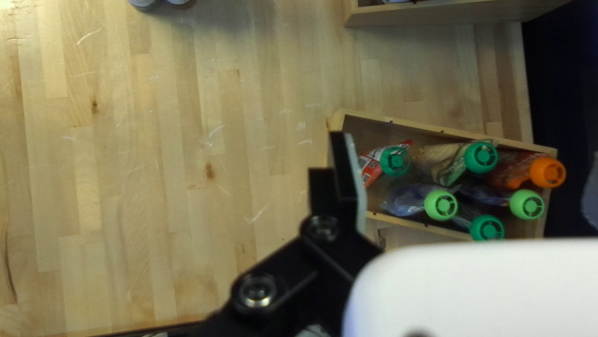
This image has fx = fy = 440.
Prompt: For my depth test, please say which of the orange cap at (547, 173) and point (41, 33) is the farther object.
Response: point (41, 33)

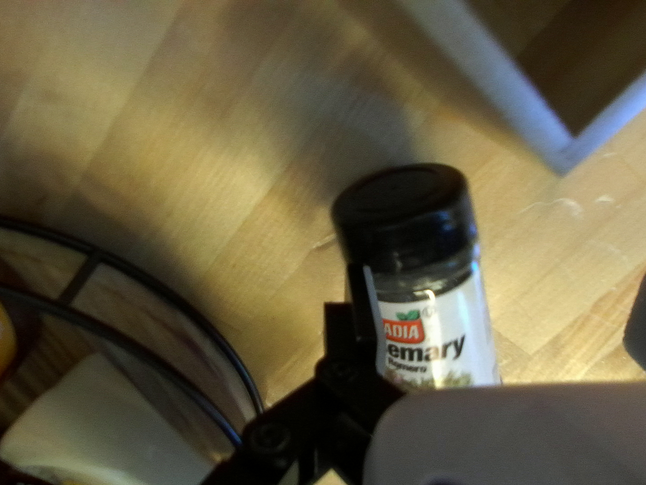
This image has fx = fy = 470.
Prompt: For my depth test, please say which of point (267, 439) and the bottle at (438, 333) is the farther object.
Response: the bottle at (438, 333)

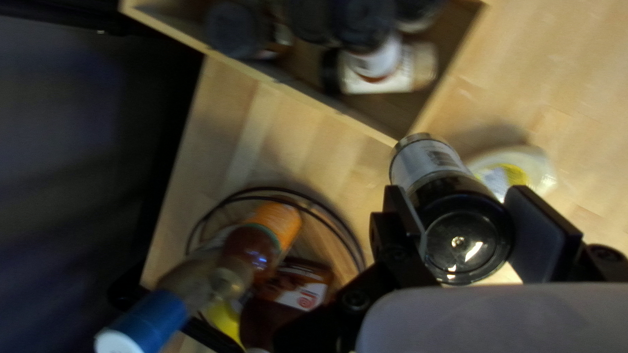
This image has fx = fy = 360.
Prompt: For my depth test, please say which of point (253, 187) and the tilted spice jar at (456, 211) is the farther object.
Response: point (253, 187)

